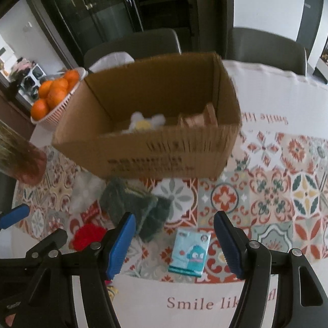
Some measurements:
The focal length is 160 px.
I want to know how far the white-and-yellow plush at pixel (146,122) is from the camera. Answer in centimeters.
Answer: The camera is 25.5 centimeters from the white-and-yellow plush at pixel (146,122).
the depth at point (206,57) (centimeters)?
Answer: 18.6 centimeters or so.
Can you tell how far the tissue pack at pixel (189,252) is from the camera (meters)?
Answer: 0.196 meters from the camera.
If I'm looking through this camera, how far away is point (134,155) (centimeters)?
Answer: Its depth is about 18.6 centimeters.
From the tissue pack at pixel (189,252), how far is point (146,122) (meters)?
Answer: roughly 0.215 meters
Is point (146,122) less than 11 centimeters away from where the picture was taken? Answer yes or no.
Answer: no
